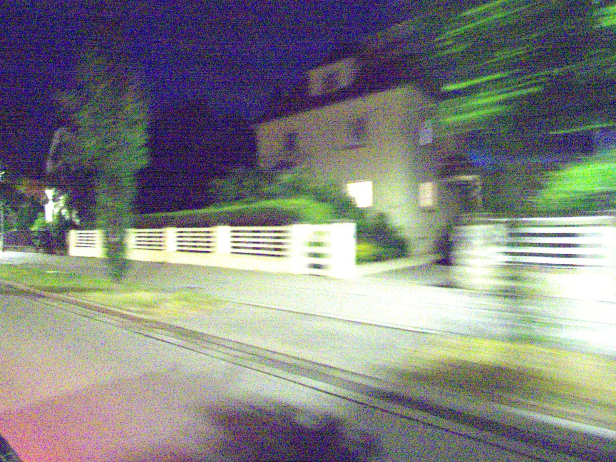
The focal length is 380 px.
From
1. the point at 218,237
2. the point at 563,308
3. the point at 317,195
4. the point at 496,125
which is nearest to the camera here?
the point at 496,125

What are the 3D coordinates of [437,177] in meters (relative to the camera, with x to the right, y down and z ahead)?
(6.34, -2.58, 19.43)

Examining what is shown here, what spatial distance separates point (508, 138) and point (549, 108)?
1.33ft

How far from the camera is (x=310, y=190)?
12.6m

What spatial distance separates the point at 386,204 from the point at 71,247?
17.1m

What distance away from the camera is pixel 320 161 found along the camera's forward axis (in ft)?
62.9

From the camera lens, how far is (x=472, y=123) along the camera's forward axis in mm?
4131

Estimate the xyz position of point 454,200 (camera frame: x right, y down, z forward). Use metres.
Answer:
(7.80, -1.61, 21.15)

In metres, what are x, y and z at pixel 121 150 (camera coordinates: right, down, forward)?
(-4.22, -1.77, 8.41)

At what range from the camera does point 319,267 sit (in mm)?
11472

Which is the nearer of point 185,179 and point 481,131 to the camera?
point 481,131

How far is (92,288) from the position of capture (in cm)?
933

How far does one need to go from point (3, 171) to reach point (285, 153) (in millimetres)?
15340

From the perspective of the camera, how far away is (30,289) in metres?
9.91

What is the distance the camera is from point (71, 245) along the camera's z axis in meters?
20.6

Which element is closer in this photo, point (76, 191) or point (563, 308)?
point (563, 308)

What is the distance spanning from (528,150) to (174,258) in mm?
12854

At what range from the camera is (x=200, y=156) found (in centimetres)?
2077

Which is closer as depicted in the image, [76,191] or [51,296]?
[51,296]

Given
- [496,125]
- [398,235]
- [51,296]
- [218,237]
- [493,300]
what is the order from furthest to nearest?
[398,235] → [218,237] → [51,296] → [493,300] → [496,125]

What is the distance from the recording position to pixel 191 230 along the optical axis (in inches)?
548

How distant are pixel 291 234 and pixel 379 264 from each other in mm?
4153

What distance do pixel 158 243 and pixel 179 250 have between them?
1.71m
